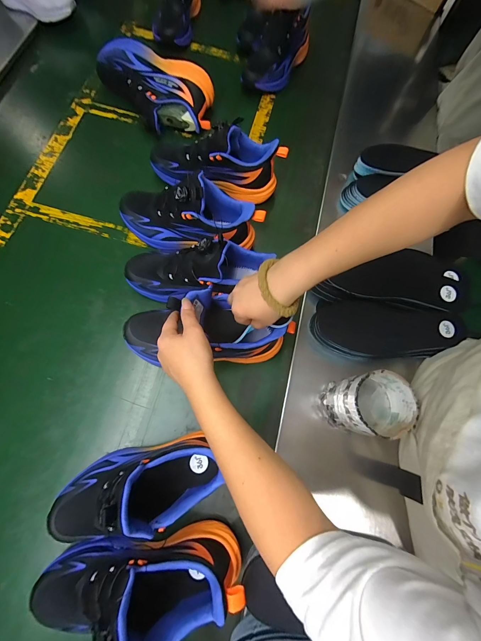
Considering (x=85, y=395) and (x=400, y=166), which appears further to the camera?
(x=400, y=166)

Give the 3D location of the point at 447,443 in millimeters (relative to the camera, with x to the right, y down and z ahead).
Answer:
(166, 98, 223)

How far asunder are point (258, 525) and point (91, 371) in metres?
0.367

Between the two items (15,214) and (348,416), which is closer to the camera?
(348,416)

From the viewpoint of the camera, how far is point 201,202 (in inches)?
17.36

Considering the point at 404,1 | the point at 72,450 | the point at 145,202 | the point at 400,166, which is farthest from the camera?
the point at 404,1

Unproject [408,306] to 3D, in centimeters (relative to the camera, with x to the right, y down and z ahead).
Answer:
(27.9, -2.3, 46.2)

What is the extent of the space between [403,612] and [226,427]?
16.7cm

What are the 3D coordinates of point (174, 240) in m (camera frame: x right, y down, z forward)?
(-0.124, -0.149, 0.521)

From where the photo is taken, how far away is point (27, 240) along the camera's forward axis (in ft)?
1.766

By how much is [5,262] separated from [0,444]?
321 millimetres

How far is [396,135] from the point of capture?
111.9 centimetres

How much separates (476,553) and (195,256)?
0.417 metres

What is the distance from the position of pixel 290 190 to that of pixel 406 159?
0.763 feet

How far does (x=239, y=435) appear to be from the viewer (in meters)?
0.267

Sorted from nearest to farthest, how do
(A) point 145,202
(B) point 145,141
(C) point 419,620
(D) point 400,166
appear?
(C) point 419,620 → (A) point 145,202 → (D) point 400,166 → (B) point 145,141

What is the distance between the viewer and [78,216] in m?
0.560

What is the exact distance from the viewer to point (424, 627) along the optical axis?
0.520 ft

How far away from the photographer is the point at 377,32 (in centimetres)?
86.8

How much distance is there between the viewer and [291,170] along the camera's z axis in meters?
0.640

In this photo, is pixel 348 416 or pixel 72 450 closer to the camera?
pixel 348 416

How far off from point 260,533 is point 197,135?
730mm

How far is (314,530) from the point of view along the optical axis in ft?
0.738
